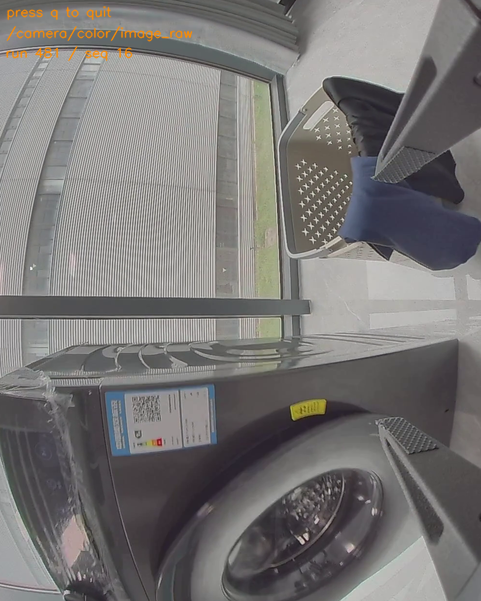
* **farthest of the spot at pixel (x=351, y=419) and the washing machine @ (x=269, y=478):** The spot at pixel (x=351, y=419).
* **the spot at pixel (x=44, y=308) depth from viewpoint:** 0.708 m.
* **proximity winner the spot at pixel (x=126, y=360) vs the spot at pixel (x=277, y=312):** The spot at pixel (x=126, y=360).
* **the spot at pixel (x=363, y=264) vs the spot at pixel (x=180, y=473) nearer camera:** The spot at pixel (x=180, y=473).
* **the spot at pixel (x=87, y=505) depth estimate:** 0.187 m.
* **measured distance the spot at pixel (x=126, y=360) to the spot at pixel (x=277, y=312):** 0.749 m.
